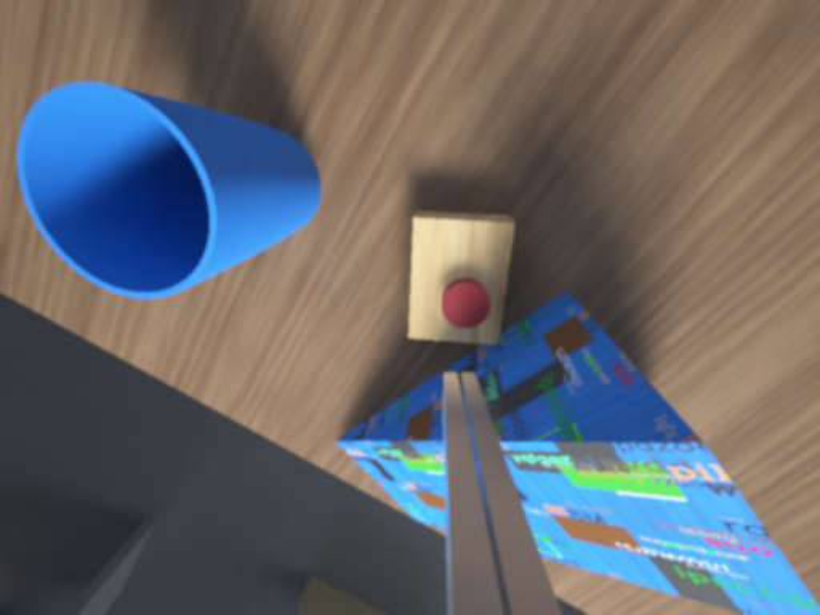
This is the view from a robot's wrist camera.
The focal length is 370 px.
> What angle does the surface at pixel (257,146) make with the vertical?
1°
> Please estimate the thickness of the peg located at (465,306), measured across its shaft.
0.023 m
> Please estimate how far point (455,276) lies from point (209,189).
0.111 m
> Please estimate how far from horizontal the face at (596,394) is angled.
90°
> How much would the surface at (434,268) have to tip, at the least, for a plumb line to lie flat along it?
90°
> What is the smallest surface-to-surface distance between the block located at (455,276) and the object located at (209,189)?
0.050 m
